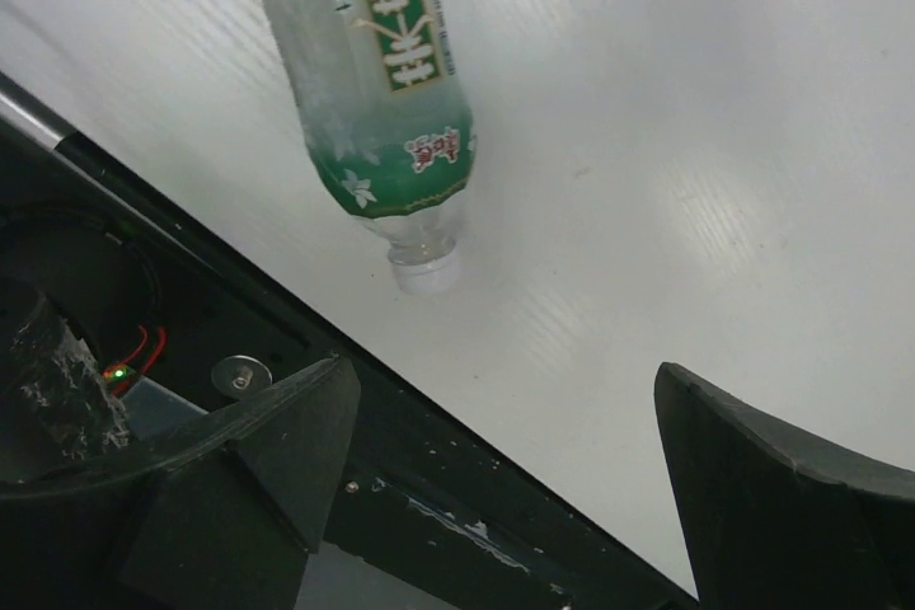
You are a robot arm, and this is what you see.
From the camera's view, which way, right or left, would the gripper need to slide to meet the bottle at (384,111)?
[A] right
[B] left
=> B
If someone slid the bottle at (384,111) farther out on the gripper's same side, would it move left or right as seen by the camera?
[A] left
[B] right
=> A
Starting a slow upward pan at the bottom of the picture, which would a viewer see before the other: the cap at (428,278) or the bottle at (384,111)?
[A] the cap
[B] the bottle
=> A
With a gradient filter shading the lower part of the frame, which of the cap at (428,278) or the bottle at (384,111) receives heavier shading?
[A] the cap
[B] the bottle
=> A
